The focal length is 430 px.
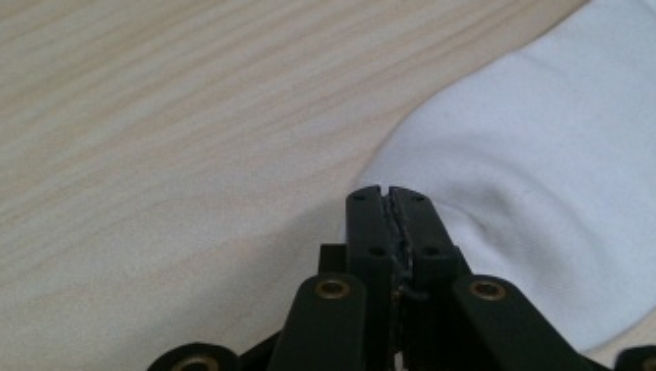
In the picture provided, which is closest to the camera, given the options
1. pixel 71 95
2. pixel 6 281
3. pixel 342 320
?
pixel 342 320

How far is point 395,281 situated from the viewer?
0.248 feet

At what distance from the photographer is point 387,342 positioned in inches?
2.91

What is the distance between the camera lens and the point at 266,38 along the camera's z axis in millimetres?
139

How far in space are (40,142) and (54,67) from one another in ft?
0.08

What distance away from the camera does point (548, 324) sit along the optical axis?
0.06 m

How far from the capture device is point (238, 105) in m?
0.13

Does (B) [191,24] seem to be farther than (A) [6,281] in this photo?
Yes

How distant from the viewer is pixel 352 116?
129mm

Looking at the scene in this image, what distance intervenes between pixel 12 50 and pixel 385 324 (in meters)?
0.14

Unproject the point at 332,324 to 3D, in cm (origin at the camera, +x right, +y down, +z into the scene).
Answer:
(0.1, 2.0, 6.0)

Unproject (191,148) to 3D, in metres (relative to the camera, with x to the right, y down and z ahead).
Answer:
(-0.038, -0.010, 0.123)

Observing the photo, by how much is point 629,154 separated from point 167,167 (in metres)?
0.14

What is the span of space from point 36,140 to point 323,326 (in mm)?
107

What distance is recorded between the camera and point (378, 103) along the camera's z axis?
13.2cm

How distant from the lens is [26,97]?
12.7 centimetres

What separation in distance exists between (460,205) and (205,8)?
10.4cm

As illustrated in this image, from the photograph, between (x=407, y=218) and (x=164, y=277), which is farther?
(x=164, y=277)

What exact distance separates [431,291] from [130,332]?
0.07 meters

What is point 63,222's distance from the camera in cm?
11.3

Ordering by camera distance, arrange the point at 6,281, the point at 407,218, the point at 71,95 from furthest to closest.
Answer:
the point at 71,95, the point at 6,281, the point at 407,218

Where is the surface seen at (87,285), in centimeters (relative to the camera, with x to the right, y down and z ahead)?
(-6.0, 2.5, 10.7)

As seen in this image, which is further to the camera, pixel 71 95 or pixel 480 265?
pixel 71 95
